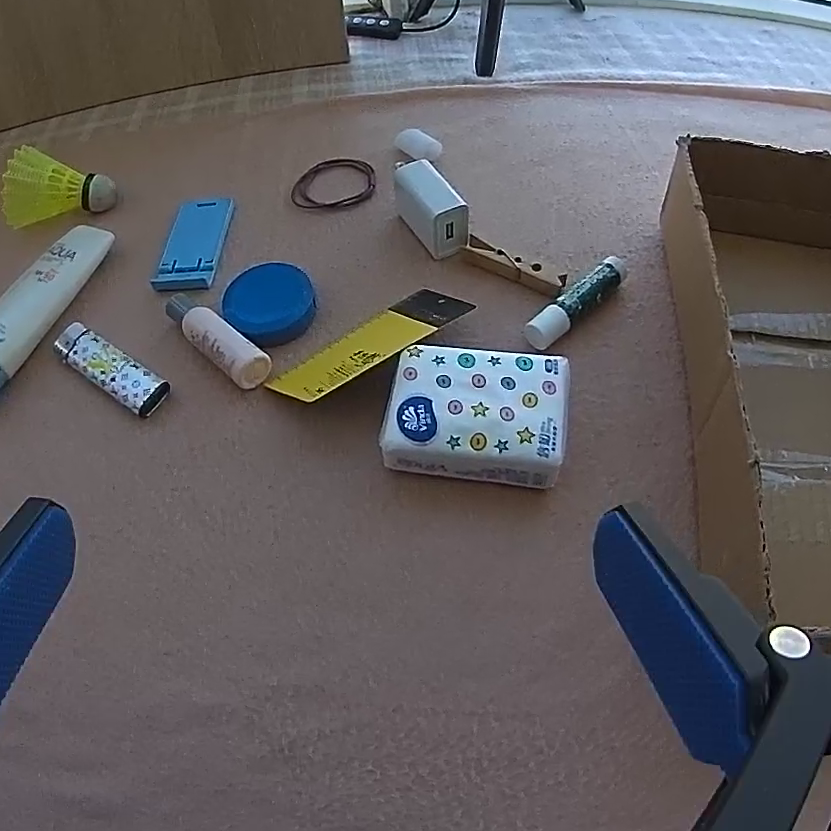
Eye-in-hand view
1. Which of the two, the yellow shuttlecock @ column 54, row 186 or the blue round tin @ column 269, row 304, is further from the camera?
The yellow shuttlecock.
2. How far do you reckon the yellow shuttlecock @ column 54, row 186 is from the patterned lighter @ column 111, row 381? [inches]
Approx. 6.9in.
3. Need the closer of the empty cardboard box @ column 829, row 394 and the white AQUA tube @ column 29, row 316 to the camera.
The empty cardboard box.
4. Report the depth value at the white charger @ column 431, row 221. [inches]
Approx. 12.6in.
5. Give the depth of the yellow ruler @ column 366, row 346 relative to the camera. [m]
Approx. 0.293m.
